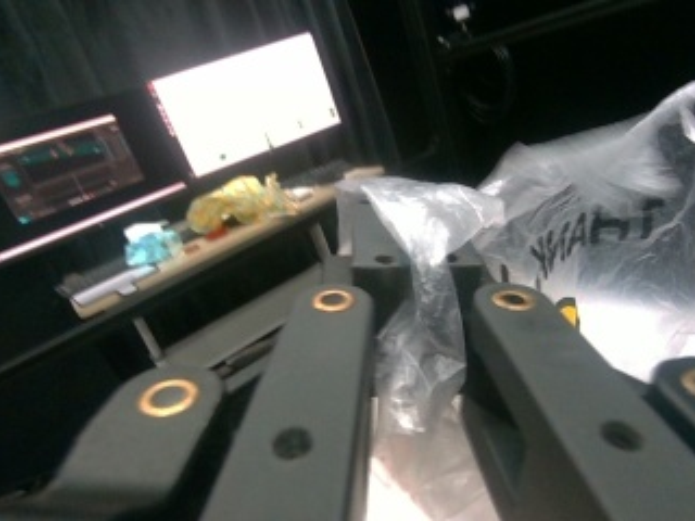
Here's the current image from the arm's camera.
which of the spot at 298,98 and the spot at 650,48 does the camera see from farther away The spot at 298,98
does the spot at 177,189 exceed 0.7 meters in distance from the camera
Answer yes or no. Yes
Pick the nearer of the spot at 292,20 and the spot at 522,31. The spot at 522,31
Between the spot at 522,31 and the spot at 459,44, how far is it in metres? 0.23 meters
